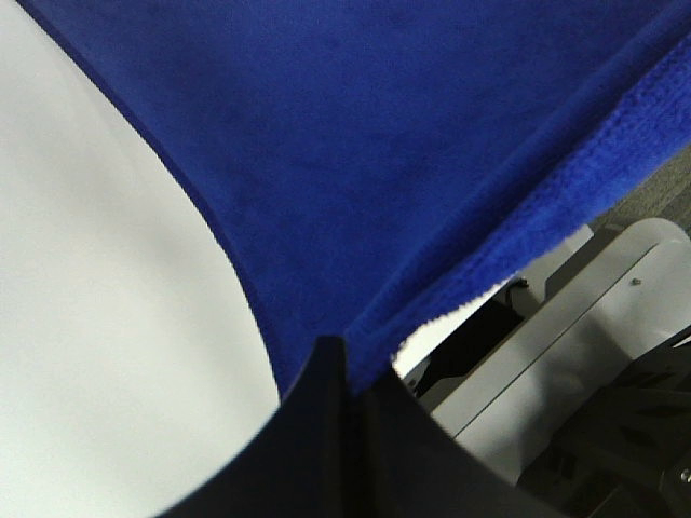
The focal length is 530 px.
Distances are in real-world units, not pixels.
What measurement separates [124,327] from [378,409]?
0.265 m

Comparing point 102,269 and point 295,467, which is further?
point 102,269

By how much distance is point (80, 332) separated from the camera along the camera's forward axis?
30.8 cm

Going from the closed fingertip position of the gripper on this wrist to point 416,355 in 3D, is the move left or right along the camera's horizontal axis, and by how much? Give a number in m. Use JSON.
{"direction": "right", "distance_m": 0.049}

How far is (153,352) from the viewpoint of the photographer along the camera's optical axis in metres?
0.318

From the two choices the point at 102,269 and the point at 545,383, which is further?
the point at 545,383

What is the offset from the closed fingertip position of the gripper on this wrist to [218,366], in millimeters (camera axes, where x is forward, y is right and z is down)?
(206, -76, 48)

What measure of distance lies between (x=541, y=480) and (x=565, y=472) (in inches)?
1.21

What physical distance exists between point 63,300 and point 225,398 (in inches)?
4.32

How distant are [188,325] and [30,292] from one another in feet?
0.285

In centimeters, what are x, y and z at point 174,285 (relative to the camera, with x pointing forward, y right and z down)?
(31.7, -10.0, 3.0)

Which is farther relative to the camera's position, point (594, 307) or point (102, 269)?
point (594, 307)

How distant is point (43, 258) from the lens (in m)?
0.301

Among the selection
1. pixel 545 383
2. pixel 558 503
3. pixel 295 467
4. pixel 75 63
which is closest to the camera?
pixel 295 467

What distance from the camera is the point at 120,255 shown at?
30.9 cm

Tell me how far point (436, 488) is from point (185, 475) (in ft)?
1.011

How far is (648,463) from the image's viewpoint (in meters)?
0.404

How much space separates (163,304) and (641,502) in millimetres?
388

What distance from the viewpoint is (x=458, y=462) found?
0.071 m

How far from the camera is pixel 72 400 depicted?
1.020 ft

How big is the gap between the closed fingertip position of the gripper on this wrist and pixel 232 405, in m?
0.232

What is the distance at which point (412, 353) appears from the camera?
0.356m

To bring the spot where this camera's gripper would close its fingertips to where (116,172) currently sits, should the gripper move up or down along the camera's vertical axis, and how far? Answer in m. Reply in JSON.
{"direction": "up", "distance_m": 0.068}

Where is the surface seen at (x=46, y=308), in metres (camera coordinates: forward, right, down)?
(0.304, -0.167, 0.041)

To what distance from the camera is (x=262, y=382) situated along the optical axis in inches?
13.11

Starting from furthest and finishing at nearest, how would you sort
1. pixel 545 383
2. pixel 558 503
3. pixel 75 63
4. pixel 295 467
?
pixel 545 383 > pixel 558 503 > pixel 75 63 > pixel 295 467

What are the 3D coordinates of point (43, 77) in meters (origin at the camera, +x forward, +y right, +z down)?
(0.292, -0.163, -0.086)
